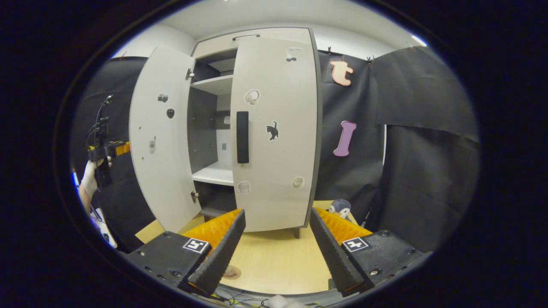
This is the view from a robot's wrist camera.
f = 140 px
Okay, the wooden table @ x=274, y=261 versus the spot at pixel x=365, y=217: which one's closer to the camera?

wooden table @ x=274, y=261

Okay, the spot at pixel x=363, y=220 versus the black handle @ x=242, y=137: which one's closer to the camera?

black handle @ x=242, y=137

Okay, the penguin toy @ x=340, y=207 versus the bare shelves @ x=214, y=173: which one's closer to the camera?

penguin toy

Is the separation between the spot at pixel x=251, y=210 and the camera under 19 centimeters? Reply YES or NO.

NO

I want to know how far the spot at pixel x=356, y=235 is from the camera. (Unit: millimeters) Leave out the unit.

76

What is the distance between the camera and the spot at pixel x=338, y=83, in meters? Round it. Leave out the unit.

0.77

